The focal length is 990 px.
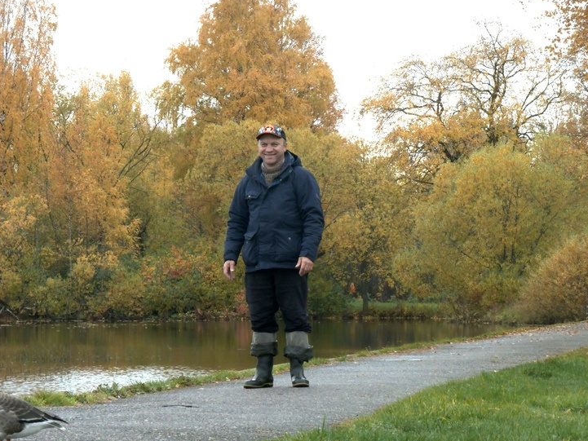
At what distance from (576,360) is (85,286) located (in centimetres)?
3132

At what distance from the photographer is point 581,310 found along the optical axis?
36.1 meters

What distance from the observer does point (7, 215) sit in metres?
42.9

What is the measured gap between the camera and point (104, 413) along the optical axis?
29.2ft

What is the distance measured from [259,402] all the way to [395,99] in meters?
43.7

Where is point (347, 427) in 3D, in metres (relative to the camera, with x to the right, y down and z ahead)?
(0.41, 1.57, 7.49)

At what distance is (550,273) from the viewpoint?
1414 inches

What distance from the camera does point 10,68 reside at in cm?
4577

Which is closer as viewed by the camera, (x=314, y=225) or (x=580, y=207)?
(x=314, y=225)

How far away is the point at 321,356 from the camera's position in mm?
24791

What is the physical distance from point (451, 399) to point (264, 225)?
2.58m

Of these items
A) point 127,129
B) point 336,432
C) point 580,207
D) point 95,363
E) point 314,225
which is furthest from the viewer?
point 127,129

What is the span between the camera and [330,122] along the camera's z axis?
5355 centimetres

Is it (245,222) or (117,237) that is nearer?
(245,222)

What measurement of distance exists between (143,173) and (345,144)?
11389 millimetres

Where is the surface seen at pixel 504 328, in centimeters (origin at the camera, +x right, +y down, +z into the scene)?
(729, 374, 3479)

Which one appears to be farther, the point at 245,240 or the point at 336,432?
the point at 245,240

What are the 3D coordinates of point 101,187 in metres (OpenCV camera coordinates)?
(-8.76, -1.49, 44.84)

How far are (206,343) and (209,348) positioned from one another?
1959mm

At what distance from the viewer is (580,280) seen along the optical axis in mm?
35734

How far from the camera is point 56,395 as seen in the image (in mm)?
10015

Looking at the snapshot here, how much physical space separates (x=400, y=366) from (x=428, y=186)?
3782cm

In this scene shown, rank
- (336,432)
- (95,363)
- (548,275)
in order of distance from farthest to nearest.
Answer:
(548,275) → (95,363) → (336,432)
